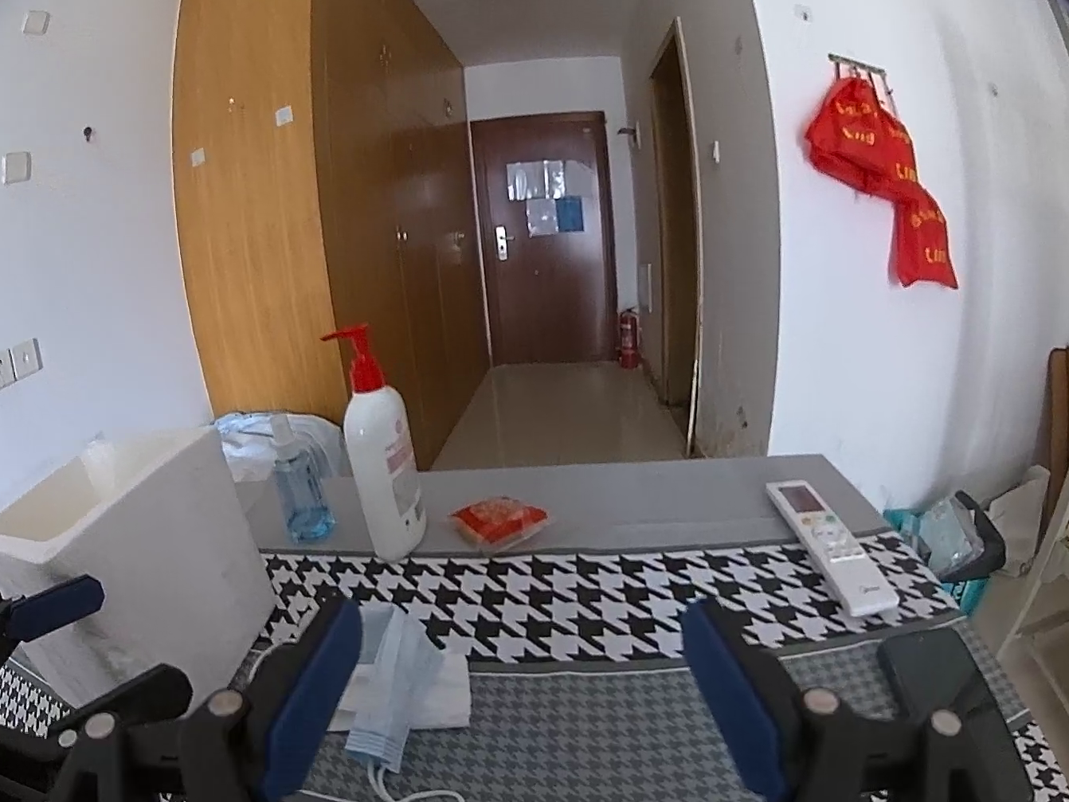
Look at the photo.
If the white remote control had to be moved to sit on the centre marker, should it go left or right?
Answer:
left
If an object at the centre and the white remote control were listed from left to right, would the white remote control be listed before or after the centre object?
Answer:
after
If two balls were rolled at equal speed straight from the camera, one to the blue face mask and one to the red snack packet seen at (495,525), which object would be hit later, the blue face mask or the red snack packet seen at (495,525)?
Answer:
the red snack packet
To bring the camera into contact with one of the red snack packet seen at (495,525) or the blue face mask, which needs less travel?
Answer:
the blue face mask
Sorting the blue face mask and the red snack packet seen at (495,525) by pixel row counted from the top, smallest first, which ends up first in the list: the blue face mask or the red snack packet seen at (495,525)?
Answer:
the red snack packet
